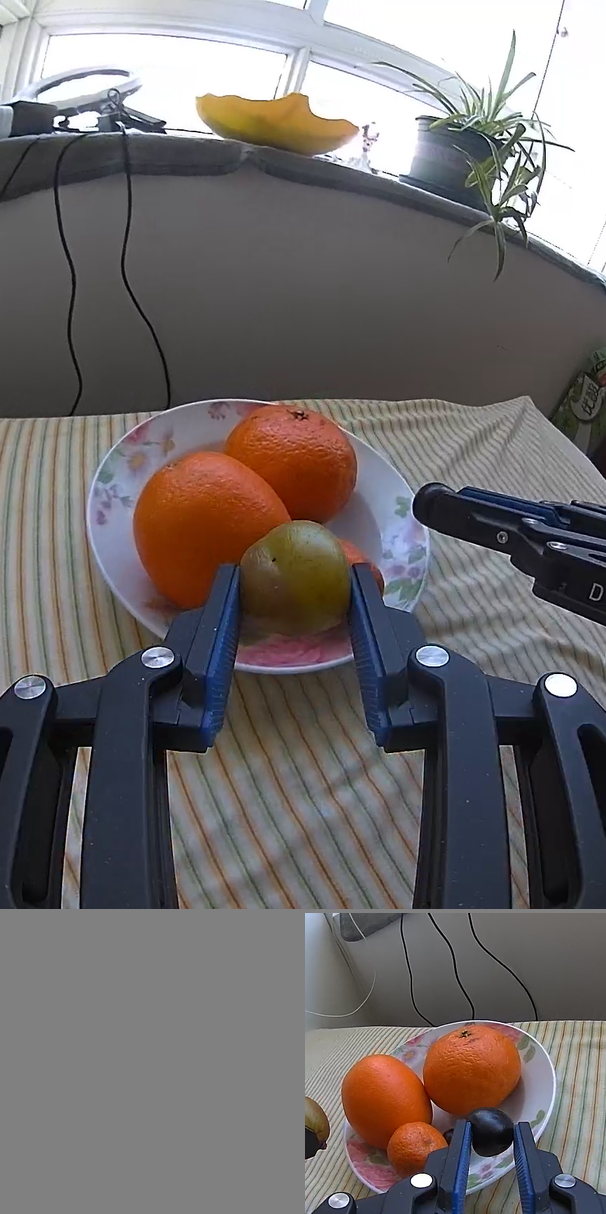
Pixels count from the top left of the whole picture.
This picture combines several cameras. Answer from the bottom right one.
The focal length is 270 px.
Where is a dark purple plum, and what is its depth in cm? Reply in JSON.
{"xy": [490, 1137], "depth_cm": 11.8}
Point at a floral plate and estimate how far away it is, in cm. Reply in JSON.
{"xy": [544, 1065], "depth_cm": 19.5}
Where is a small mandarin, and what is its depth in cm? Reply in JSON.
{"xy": [415, 1148], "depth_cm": 14.3}
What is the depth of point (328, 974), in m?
0.51
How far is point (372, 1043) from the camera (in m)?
0.34
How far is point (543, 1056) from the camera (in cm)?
20.0
